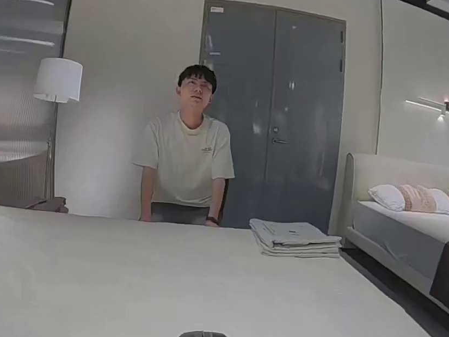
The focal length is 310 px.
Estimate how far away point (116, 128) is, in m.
2.726
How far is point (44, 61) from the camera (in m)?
1.905
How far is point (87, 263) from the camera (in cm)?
82.0
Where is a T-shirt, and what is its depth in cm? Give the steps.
Position in the image: (188, 157)
Edges: (137, 152), (232, 164)
Span in the image = √((232 − 137)² + (164 − 152)²) = 96 px
Physical span ≈ 46.9 cm
Distance = focal length × physical span ÷ span in the image = 310 × 46.9 ÷ 96 = 151.4 cm
